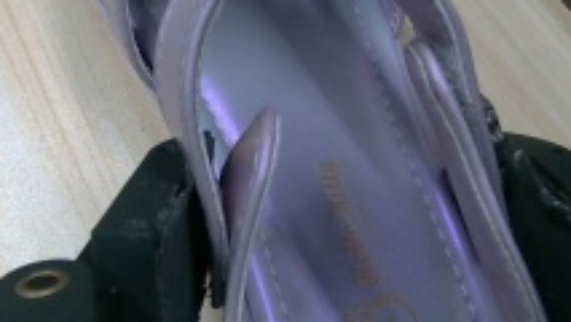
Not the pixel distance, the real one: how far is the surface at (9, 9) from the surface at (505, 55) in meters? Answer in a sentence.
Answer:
The segment joining the surface at (9, 9) and the surface at (505, 55) has a length of 0.132 m.
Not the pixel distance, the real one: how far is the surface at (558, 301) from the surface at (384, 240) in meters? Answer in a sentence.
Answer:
The segment joining the surface at (558, 301) and the surface at (384, 240) has a length of 0.027 m.
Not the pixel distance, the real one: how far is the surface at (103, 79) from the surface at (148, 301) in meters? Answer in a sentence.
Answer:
The segment joining the surface at (103, 79) and the surface at (148, 301) has a length of 0.089 m.
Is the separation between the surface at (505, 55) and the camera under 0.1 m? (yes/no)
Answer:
no
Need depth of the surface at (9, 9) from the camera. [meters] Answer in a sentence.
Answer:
Seen from the camera, the surface at (9, 9) lies at a depth of 0.153 m.
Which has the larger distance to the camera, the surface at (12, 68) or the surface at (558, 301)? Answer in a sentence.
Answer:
Comparing the surface at (12, 68) with the surface at (558, 301), the object at greater depth is the surface at (12, 68).
